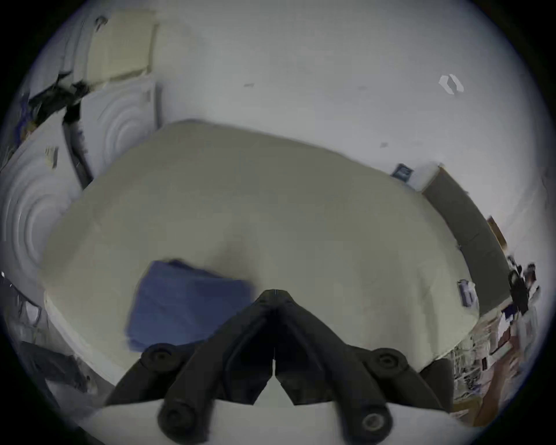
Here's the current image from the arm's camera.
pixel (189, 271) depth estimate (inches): 11.4
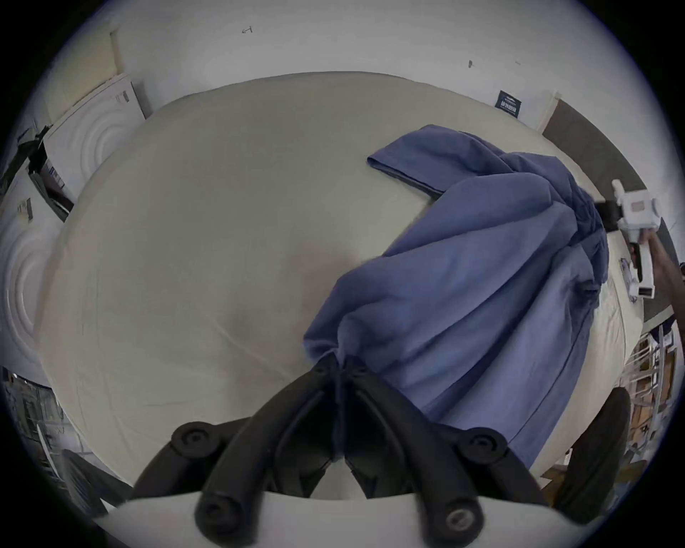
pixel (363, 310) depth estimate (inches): 4.9
